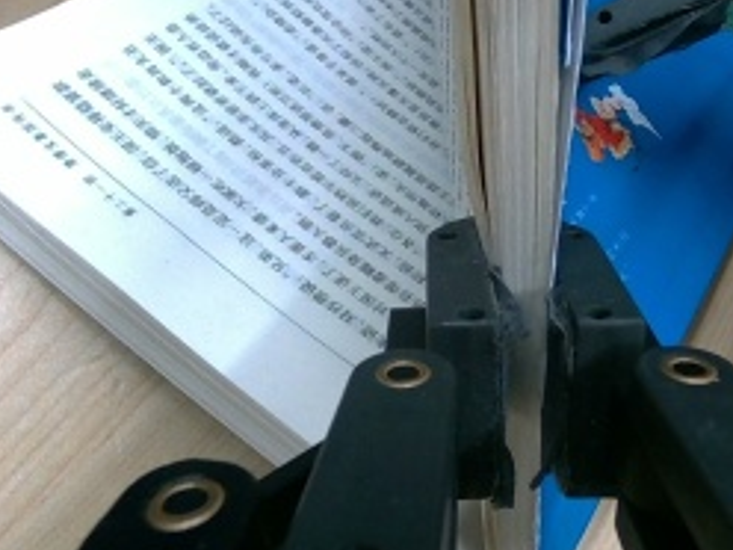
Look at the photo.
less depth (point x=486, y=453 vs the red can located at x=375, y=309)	Red can not found
point x=140, y=172 z distance from camera (mm)	179
printed page position in the image	x=202, y=143
viewer distance to point x=391, y=187 (mm)	194
